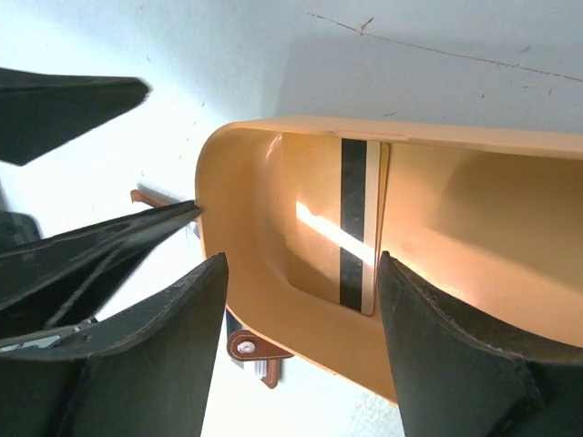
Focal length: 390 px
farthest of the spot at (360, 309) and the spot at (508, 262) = spot at (360, 309)
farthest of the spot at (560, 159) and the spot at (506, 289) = spot at (506, 289)
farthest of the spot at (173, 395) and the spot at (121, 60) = spot at (121, 60)
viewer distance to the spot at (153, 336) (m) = 0.077
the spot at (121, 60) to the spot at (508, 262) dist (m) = 0.277
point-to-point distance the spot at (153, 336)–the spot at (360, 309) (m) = 0.132
